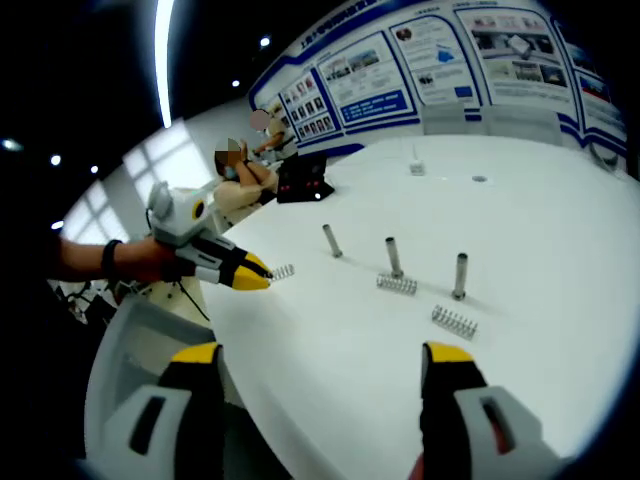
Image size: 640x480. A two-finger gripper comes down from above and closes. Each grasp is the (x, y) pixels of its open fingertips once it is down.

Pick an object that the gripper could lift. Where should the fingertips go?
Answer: [[426, 312], [482, 332]]

